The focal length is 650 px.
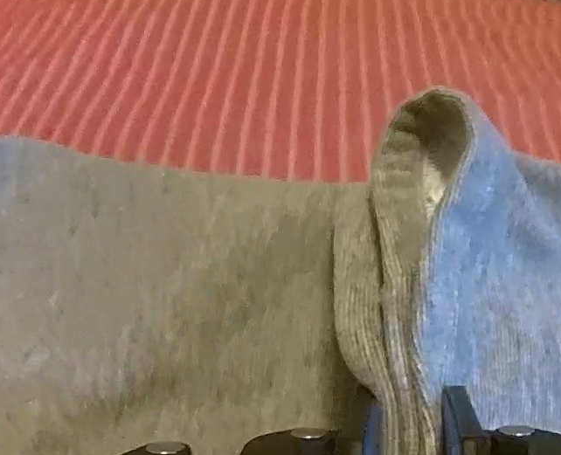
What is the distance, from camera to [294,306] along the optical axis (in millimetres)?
225

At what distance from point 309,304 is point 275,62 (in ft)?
0.687

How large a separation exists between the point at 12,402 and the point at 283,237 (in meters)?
0.113

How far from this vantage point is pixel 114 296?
229mm

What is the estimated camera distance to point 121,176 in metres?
0.263

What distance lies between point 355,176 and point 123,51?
0.590ft

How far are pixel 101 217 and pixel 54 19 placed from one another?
247 millimetres

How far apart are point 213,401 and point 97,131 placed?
179mm

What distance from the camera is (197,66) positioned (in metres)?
0.382

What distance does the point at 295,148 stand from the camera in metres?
0.323

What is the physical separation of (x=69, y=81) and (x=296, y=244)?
203 mm

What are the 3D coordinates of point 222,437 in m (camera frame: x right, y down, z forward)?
(-0.019, 0.064, 0.197)

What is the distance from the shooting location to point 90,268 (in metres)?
0.236

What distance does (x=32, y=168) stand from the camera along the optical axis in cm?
26.1

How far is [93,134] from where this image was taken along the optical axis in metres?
0.330

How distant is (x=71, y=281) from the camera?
233 mm

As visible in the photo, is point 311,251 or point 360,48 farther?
point 360,48

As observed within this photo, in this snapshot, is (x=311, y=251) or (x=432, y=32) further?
(x=432, y=32)

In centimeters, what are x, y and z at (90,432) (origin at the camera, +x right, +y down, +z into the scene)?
(-6.2, 6.4, 19.7)

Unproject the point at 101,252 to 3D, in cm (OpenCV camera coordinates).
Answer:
(-6.7, 0.9, 24.0)

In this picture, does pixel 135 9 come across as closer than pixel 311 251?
No
